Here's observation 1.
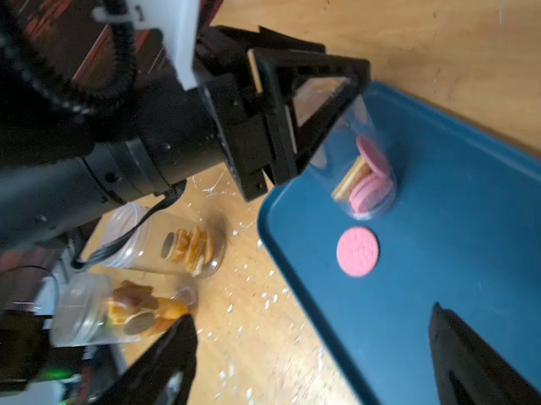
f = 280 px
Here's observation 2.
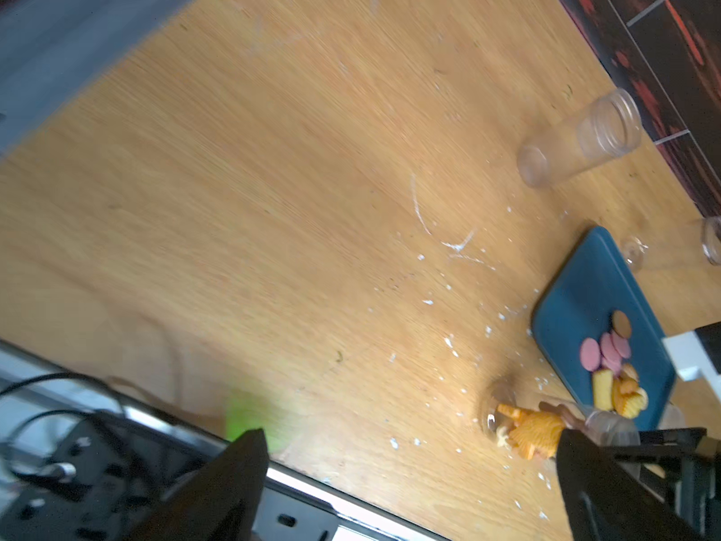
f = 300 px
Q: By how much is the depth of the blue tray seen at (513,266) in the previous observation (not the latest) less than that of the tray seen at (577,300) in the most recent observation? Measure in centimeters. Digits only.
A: 23.2
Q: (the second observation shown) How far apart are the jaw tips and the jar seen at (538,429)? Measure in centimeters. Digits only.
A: 23.3
